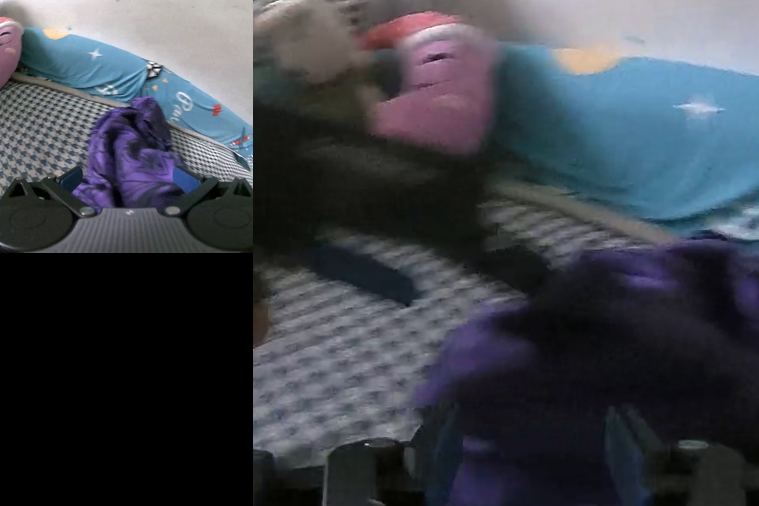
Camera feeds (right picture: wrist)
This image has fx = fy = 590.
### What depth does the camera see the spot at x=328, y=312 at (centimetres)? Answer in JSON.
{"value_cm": 50.6}

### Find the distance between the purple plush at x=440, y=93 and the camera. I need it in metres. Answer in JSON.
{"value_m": 0.674}

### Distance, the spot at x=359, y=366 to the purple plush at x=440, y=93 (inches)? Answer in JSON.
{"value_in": 14.3}

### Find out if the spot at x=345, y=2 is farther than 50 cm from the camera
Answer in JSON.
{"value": true}

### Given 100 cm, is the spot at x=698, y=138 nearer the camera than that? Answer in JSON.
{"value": true}

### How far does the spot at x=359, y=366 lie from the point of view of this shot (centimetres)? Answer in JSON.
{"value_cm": 43.6}

